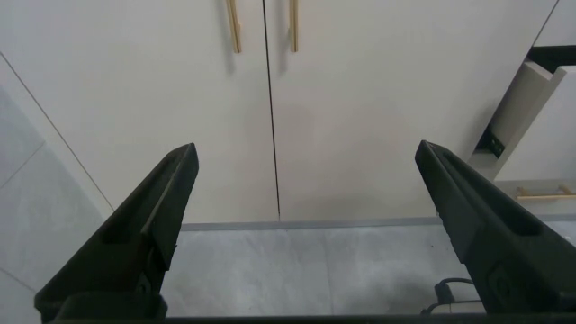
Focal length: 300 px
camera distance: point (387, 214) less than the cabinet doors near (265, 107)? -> No
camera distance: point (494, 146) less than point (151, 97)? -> No
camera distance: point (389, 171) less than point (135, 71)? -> No
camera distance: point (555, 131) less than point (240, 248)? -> Yes
